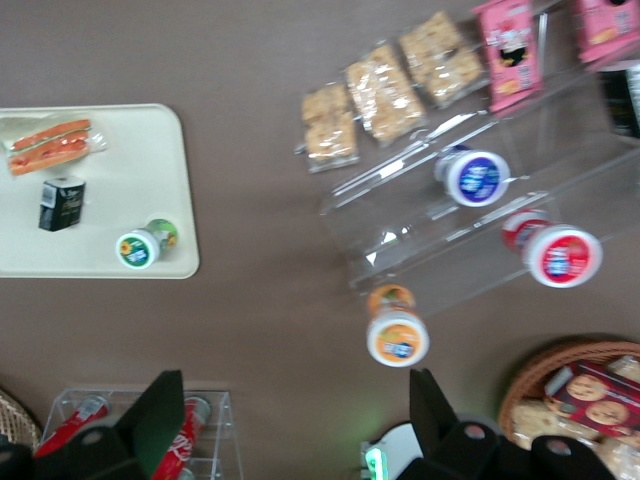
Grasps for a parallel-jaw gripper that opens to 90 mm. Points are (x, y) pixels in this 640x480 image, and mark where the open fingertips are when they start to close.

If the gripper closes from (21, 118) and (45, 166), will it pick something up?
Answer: No

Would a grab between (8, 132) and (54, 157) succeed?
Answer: Yes

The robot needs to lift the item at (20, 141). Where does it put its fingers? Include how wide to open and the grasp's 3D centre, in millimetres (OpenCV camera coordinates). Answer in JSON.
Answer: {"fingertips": [[32, 180], [38, 128]], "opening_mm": 72, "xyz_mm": [-379, -112, 499]}

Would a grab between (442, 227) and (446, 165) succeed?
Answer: No

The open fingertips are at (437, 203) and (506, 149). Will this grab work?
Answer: Yes

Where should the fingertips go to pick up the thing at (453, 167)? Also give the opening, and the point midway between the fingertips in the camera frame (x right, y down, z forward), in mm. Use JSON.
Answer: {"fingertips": [[449, 205], [491, 142]], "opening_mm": 76, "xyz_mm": [153, -69, 404]}

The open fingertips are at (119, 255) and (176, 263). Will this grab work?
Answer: Yes

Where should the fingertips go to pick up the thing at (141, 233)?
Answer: [[129, 223], [161, 265]]

